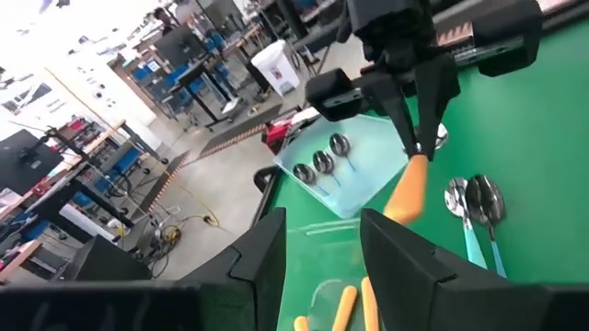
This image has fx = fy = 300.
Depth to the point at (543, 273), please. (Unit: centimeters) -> 29.3 cm
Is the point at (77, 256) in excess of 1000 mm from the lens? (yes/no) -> Yes
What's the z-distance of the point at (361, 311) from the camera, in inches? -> 14.5 in
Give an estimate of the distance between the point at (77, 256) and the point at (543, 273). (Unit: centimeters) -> 277.5 cm
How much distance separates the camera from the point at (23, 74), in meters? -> 4.188 m
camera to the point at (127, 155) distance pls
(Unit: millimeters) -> 4277 mm
